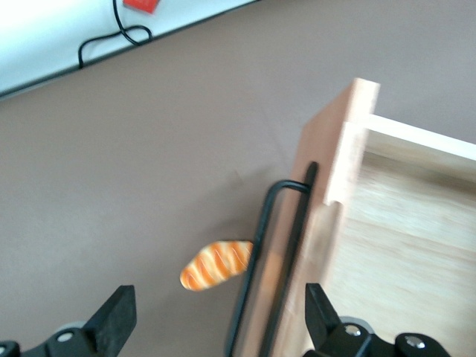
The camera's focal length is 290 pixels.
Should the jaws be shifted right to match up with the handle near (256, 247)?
Yes
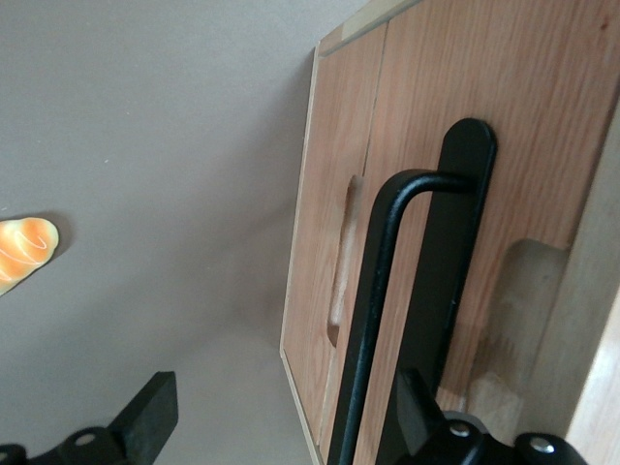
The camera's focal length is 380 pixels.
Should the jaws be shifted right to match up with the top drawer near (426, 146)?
Yes
